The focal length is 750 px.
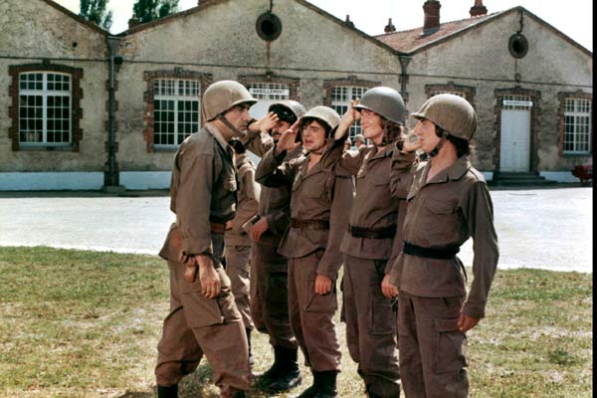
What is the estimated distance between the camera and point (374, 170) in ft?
16.4

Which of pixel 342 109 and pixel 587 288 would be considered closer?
pixel 587 288

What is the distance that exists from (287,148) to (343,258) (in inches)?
40.4

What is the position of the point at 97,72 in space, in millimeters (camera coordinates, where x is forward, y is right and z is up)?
(25156, -6762, 4257)

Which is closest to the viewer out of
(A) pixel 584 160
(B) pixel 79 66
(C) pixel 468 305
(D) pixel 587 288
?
(C) pixel 468 305

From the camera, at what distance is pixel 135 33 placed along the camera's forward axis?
2538 centimetres

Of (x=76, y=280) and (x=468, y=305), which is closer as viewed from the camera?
(x=468, y=305)

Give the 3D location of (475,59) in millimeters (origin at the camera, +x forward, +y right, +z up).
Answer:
(30531, 7193, 5694)

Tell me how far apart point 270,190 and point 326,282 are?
122 centimetres

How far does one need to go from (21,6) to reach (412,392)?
939 inches

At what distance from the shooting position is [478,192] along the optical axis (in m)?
3.96

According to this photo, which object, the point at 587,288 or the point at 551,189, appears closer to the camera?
the point at 587,288

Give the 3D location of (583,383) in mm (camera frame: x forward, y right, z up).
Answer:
(5730, 2179, -1411)

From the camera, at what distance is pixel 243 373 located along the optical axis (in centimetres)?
443

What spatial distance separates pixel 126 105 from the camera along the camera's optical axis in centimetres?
2548

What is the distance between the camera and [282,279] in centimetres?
602

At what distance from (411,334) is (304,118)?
1.93 metres

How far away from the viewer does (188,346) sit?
467cm

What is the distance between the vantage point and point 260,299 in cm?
604

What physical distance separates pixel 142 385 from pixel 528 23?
29.5 metres

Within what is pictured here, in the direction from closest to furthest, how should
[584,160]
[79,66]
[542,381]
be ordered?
[542,381]
[79,66]
[584,160]

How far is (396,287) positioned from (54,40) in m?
23.0

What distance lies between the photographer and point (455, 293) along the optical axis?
4051 millimetres
